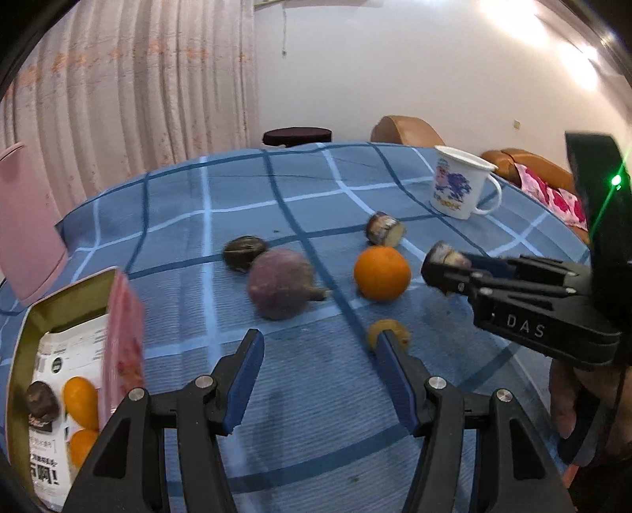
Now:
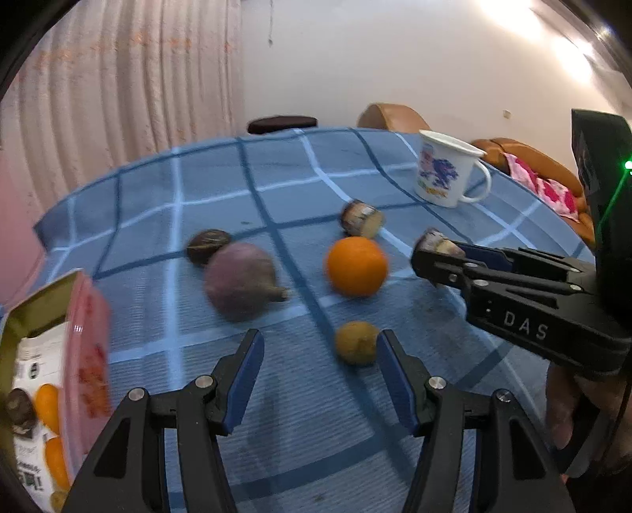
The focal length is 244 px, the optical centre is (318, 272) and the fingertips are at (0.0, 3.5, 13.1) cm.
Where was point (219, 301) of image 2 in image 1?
[261, 300]
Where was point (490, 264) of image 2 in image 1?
[495, 273]
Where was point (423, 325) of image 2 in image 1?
[442, 325]
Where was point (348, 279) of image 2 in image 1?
[375, 284]
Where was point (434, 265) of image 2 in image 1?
[444, 276]
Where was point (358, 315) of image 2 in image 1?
[385, 316]
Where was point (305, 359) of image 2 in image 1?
[337, 354]
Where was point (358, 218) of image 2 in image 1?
[383, 228]
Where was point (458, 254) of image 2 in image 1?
[465, 265]
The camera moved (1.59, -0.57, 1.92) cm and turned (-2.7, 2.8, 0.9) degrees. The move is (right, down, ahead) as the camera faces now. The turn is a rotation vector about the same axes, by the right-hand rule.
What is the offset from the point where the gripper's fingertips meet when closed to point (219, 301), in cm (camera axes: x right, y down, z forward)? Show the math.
In image 1: (261, 300)
Lens distortion: too large to triangulate
Depth by eye ≈ 13.7 cm
Right of the camera ≈ -6.0 cm
Down from the camera ≈ 1.8 cm
Offset = (right, down, depth) − fingertips = (-6.0, 1.8, 13.7) − (0.0, 3.5, 13.1) = (-6.0, -1.7, 0.6) cm
Between the fingers? no
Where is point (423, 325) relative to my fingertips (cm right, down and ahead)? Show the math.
In image 1: (442, 325)
Lens distortion: too large to triangulate
Depth by eye ≈ 16.3 cm
Right of the camera ≈ 7.7 cm
Down from the camera ≈ 3.9 cm
Offset = (right, down, depth) − fingertips = (7.7, 3.9, 16.3) − (0.0, 3.5, 13.1) = (7.7, 0.4, 3.2) cm
Between the fingers? no
